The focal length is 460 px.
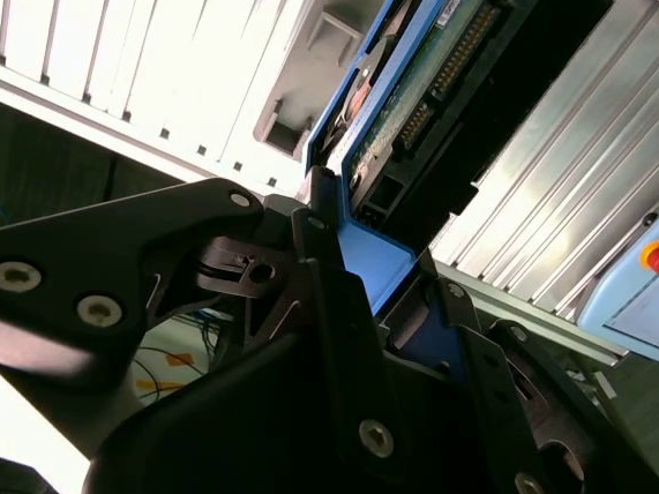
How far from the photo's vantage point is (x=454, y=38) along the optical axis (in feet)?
0.389

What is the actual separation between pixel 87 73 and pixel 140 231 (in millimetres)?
433

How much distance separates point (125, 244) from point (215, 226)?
0.91 inches

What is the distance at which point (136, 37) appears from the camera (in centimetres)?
42.0

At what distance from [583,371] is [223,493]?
6.395ft

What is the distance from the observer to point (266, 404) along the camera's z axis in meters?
0.071

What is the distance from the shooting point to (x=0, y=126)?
1.302 m

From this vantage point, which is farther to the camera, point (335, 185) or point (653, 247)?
point (653, 247)

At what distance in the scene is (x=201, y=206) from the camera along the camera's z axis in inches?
4.07

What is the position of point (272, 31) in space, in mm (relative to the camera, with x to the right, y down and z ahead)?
(-52, -197, 418)

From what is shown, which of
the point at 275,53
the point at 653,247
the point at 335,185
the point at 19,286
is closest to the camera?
the point at 19,286

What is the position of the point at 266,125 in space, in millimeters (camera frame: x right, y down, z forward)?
(-60, -116, 434)

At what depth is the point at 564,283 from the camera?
0.565 m

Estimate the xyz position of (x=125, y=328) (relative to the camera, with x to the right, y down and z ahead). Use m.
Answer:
(-0.031, 0.012, 0.069)

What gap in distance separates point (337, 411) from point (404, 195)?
0.079 m

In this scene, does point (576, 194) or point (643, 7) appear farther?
point (576, 194)

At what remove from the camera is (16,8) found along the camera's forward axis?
0.408m

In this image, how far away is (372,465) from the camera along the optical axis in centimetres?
6.5

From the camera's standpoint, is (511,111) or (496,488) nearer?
(496,488)

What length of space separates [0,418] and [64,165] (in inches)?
59.61

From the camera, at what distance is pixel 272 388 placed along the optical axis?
0.244ft

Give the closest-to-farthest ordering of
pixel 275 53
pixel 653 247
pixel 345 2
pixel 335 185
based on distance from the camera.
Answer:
1. pixel 335 185
2. pixel 345 2
3. pixel 275 53
4. pixel 653 247

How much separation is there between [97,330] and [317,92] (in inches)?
15.86
